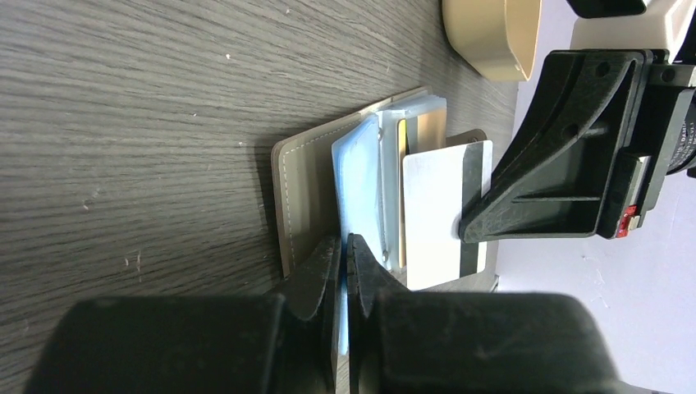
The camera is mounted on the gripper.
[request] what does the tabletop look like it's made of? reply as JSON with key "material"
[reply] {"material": "wood or wood-effect laminate"}
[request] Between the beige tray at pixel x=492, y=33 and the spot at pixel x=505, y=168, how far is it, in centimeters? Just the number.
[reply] 9.5
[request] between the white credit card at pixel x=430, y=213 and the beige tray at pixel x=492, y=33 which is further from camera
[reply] beige tray
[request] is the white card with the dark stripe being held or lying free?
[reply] It's being held by the black gripper on the right.
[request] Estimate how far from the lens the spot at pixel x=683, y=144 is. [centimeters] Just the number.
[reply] 19.4
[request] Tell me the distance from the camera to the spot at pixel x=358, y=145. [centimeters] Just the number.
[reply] 15.0
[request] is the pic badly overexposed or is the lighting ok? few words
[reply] lighting ok, not overexposed
